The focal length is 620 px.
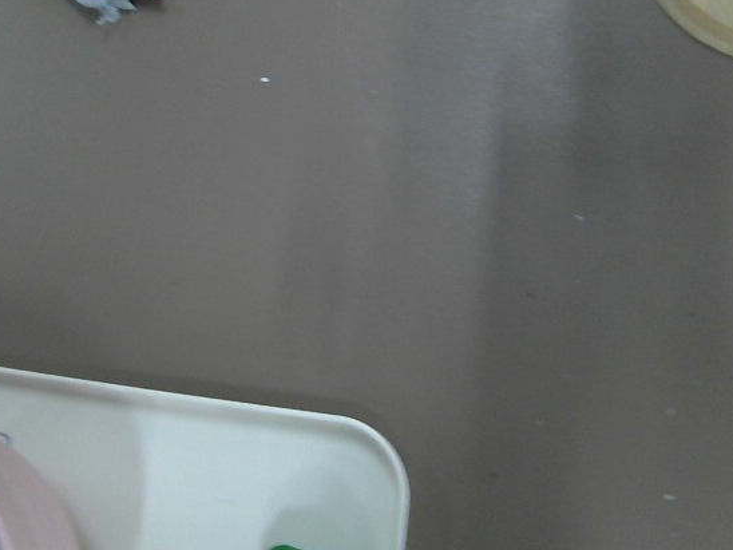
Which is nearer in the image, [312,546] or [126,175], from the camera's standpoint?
[312,546]

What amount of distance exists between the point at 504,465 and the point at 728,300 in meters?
0.13

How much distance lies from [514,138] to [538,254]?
6.1 centimetres

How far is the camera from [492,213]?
310 millimetres

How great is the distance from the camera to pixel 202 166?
341mm

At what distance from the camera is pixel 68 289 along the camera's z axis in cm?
34.1

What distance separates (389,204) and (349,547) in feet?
0.56

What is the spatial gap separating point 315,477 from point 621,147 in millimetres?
219

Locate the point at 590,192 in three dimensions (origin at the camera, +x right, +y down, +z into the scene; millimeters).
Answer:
(109, -40, 305)

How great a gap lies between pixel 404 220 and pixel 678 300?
0.439ft

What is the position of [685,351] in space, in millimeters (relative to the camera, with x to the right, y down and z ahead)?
(145, 35, 285)

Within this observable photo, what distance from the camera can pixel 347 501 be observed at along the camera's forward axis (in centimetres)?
29.4

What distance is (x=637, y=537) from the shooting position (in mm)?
274

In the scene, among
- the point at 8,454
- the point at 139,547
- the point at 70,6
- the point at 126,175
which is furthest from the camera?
the point at 70,6

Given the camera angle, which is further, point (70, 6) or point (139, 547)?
point (70, 6)

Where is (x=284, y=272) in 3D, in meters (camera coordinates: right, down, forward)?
(-0.043, -0.001, 0.323)

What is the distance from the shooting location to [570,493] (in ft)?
0.93

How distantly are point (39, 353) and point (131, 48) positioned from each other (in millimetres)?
183

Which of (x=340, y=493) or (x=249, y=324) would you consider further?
(x=249, y=324)

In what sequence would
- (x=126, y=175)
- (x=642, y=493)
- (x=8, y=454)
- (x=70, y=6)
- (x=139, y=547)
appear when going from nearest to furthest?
(x=8, y=454) < (x=642, y=493) < (x=139, y=547) < (x=126, y=175) < (x=70, y=6)

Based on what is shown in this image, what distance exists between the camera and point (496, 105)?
1.049 feet

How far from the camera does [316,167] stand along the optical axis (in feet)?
1.08

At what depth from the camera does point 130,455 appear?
1.036ft
